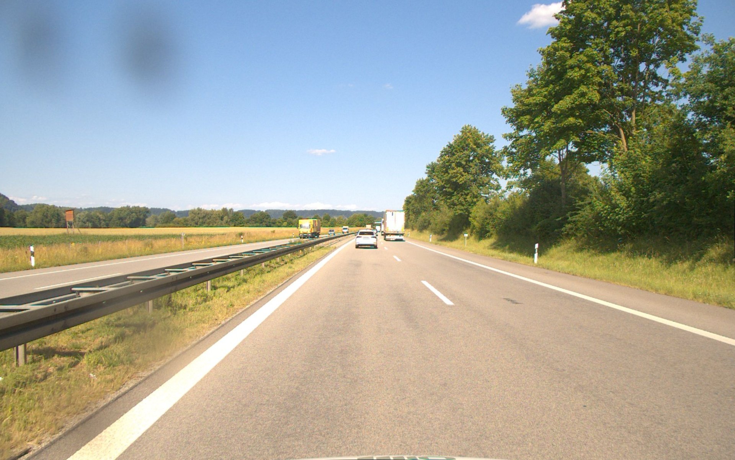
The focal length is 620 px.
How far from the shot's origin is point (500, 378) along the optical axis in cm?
647

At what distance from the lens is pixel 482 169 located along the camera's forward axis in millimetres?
75753

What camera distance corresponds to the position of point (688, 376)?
6717 millimetres

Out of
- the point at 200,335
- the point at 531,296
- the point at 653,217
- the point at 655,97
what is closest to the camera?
the point at 200,335

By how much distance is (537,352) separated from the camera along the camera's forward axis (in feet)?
25.8

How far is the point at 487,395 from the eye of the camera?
577 centimetres

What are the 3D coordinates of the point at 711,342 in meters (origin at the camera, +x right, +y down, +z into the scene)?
(4.81, 1.58, 8.81)

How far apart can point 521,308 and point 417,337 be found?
13.6ft

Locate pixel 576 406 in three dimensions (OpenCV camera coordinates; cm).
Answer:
(178, 151, 544)

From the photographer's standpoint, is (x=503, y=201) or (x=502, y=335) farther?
(x=503, y=201)

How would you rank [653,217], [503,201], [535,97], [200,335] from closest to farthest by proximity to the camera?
[200,335], [653,217], [535,97], [503,201]

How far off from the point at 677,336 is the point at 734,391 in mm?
3569

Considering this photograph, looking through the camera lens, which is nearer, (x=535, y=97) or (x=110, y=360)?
(x=110, y=360)

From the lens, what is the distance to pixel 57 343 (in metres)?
7.21

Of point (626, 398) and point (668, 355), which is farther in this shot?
point (668, 355)

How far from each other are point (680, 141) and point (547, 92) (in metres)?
8.54

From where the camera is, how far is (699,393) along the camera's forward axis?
5980mm

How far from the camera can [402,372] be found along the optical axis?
667 cm

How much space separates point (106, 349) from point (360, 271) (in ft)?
48.9

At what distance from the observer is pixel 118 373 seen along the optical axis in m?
6.29

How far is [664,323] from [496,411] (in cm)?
676

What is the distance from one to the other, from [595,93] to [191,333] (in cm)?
2947

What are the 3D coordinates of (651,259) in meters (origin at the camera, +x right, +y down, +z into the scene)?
(11.18, 1.28, 24.84)
